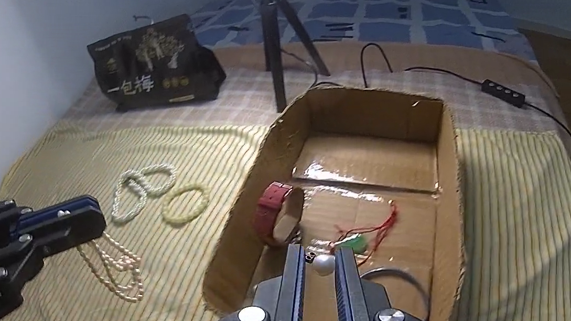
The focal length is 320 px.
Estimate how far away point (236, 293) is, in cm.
24.9
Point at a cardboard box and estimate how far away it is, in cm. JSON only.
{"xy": [357, 148], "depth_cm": 36.9}
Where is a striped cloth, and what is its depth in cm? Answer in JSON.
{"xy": [535, 288], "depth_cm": 22.5}
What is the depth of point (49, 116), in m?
0.55
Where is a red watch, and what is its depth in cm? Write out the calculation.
Position in the image: (278, 215)
Opposite edges: (270, 245), (285, 184)
Size in pixels = √((285 − 270)² + (245 − 184)²) = 63 px
True size ≈ 5.4 cm
Distance from the camera = focal length × true size ÷ size in pixels = 320 × 5.4 ÷ 63 = 27.4 cm
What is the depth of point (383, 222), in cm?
30.0
